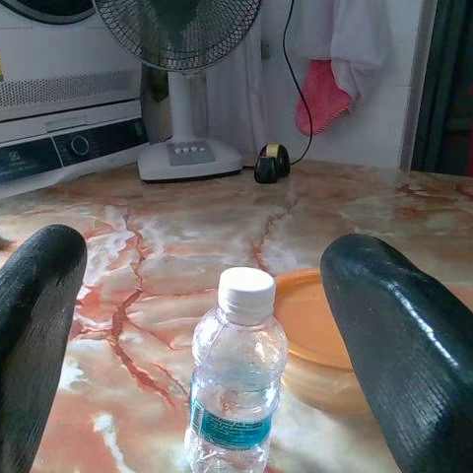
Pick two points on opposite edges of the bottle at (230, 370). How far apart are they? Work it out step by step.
Actual size ≈ 4.8 cm
Opposite edges: (193, 368), (283, 374)
Size in pixels = √((283 − 193)² + (374 − 368)²) = 90 px
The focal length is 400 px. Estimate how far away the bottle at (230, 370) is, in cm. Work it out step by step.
Distance = focal length × actual size / size in pixels = 400 × 4.8 / 90 = 21.3 cm
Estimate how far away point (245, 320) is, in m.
0.200
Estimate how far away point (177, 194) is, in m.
0.787
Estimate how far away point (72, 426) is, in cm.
28.8
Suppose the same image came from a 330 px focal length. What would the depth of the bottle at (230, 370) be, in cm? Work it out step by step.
Distance = focal length × actual size / size in pixels = 330 × 4.8 / 90 = 17.6 cm
